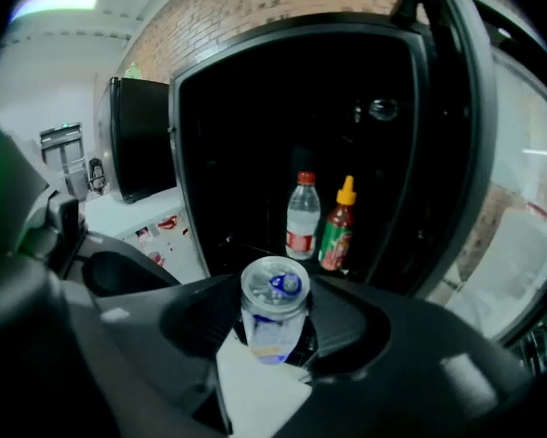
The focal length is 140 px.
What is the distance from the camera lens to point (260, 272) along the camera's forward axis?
10.3cm

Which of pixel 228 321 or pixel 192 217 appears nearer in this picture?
pixel 228 321

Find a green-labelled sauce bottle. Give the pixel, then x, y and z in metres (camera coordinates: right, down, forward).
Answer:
[337, 227], at (0.109, 0.016, 0.226)

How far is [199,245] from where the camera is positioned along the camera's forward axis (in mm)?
287

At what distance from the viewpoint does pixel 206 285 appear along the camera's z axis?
68mm

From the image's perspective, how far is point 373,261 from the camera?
154 millimetres

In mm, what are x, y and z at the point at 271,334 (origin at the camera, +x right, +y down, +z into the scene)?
(-2, 96, 100)

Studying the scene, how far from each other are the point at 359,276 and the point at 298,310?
0.155 metres

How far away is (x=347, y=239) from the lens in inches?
8.80

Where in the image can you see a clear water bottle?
[304, 218]

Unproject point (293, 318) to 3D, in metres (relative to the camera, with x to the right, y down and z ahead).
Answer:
(0.014, 0.073, 0.091)

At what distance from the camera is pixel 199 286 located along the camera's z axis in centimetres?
6.6

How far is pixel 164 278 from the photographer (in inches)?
3.98

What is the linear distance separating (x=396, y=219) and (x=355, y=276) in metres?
0.132

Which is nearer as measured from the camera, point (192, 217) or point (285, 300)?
point (285, 300)

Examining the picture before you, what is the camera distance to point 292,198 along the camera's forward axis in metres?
0.264

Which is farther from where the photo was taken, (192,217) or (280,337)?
(192,217)

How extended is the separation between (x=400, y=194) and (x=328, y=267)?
0.190m

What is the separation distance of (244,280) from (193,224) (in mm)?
221
